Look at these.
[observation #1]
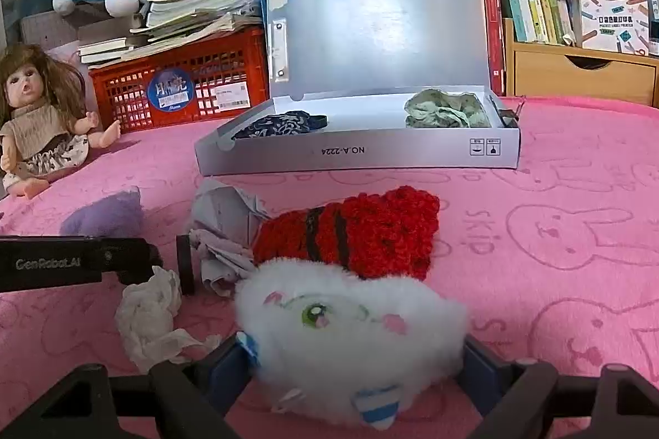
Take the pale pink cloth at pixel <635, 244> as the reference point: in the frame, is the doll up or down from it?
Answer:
up
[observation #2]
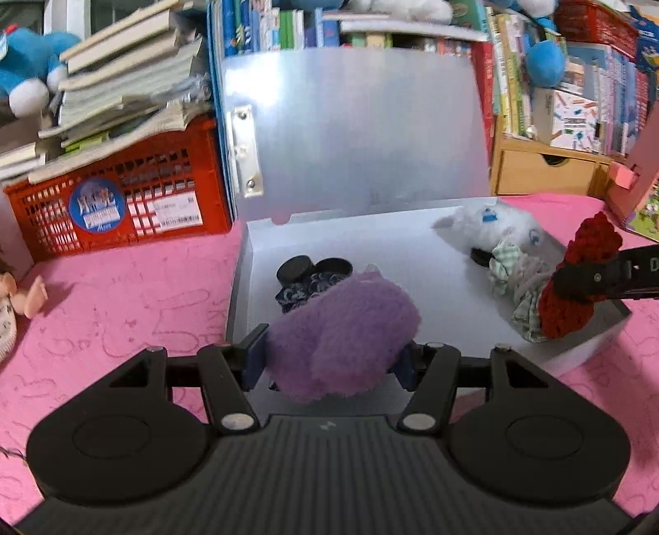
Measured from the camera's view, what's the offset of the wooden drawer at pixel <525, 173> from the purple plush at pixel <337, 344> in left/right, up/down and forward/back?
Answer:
29.2cm right, then 16.2cm up, then 26.6cm forward
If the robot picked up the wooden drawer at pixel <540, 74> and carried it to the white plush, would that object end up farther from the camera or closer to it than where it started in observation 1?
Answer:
closer
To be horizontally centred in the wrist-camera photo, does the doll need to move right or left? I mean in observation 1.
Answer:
right
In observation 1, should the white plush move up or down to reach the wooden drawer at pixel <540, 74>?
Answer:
up
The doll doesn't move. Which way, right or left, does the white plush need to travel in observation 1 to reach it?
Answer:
left
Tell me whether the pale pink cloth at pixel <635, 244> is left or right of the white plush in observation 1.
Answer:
right
